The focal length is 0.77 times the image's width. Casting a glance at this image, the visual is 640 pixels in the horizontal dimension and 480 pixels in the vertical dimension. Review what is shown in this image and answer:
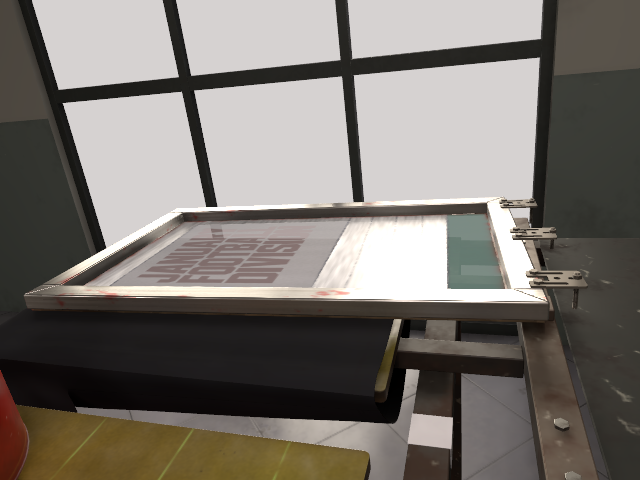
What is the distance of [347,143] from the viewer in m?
2.09

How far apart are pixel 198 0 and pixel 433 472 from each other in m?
2.05

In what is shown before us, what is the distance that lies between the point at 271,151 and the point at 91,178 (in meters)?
1.01

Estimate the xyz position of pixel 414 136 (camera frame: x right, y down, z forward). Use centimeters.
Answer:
(38.2, -41.8, 199.9)

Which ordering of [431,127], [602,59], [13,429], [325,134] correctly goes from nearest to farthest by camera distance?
[13,429] → [602,59] → [431,127] → [325,134]

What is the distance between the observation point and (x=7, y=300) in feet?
9.67

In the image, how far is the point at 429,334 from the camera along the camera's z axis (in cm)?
68.1

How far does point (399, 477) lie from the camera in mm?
1570

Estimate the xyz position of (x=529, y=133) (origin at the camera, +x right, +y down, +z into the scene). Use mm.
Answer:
(795, -404, 1877)

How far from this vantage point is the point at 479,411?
1794 mm

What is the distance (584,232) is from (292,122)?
4.080ft

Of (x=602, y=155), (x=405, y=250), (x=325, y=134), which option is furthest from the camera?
(x=325, y=134)

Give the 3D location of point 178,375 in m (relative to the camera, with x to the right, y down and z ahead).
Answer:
(-0.168, 0.161, 0.587)

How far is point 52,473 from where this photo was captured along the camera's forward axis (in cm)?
46.6

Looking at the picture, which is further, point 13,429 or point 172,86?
point 172,86

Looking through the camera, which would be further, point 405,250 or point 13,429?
point 405,250

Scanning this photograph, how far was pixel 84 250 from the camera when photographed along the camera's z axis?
2.62 meters

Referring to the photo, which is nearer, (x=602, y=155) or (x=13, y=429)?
(x=13, y=429)

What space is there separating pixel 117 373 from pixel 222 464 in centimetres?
23.1

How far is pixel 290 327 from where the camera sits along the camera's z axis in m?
0.65

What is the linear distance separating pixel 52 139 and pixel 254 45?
1132mm

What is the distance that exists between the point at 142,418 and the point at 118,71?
151.4cm

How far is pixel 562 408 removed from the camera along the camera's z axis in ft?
1.56
